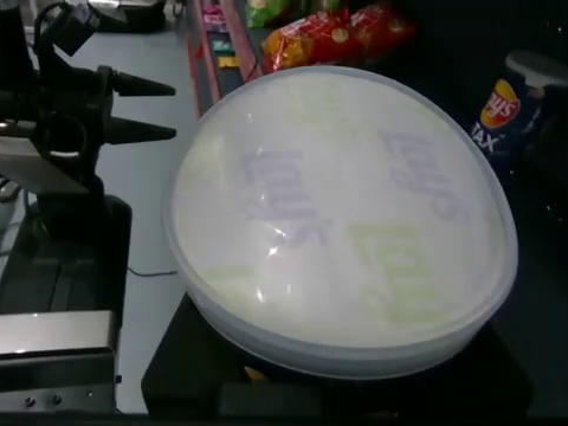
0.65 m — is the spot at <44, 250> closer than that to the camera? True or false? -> true
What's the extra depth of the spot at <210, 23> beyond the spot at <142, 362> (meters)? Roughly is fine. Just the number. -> 0.72
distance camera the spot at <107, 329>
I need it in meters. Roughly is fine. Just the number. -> 0.42
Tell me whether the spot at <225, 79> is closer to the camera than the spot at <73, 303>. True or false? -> false
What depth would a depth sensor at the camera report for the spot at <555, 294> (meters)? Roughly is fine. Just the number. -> 0.43
